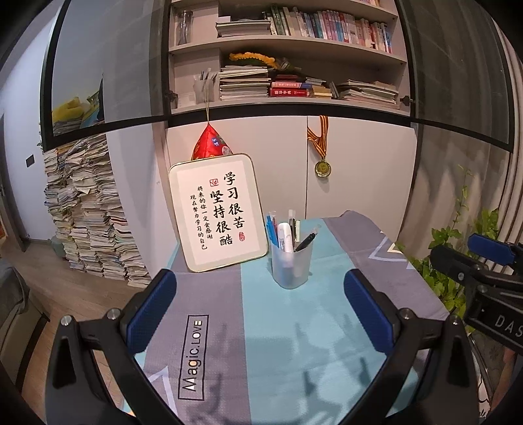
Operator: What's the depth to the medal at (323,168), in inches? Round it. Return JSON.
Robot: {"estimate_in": 28}
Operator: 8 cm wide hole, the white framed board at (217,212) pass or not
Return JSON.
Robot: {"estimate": false}
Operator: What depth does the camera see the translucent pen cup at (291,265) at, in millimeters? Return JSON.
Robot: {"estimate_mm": 343}
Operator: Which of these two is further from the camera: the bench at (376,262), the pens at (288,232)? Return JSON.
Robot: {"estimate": "bench"}
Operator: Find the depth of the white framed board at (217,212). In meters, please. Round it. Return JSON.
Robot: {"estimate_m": 0.43}
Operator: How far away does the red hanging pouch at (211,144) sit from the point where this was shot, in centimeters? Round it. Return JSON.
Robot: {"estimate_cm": 59}
